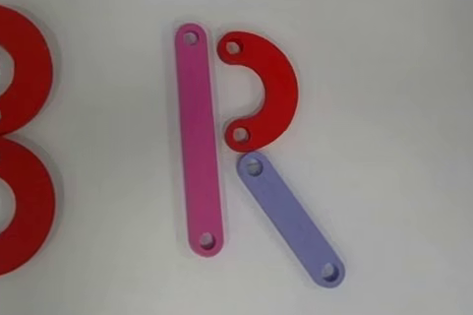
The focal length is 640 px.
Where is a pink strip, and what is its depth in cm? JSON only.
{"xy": [199, 134], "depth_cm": 35.3}
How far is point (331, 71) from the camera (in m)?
0.377
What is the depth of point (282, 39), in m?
0.376
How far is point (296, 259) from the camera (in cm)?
35.2
